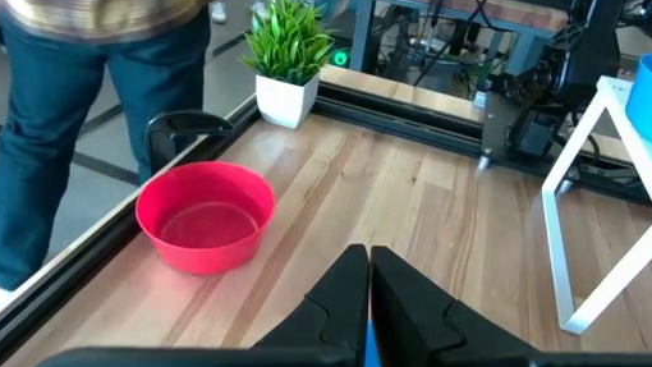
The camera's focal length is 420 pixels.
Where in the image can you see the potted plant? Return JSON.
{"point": [287, 50]}
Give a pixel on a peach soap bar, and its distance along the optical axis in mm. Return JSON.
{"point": null, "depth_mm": null}
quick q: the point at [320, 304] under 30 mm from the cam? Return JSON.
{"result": false}
